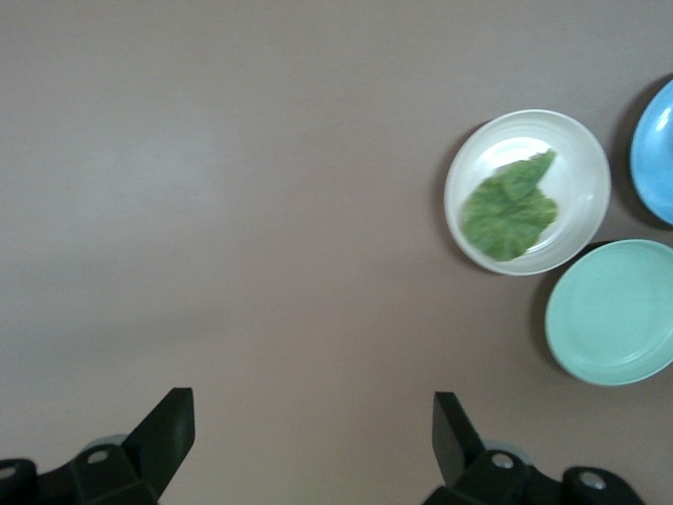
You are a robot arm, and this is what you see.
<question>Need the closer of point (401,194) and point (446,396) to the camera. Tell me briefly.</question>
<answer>Point (446,396) sits closer.</answer>
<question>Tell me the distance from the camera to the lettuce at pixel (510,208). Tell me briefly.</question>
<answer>It's about 19.7 in away.</answer>
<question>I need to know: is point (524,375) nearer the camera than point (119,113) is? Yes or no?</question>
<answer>no</answer>
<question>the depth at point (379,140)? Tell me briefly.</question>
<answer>About 19.6 in.</answer>
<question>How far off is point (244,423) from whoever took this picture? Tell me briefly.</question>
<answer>Roughly 22.5 in from the viewpoint.</answer>
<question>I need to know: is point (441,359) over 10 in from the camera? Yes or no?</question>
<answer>yes</answer>
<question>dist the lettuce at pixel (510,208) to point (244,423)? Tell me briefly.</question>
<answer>About 18.0 in, straight-line.</answer>
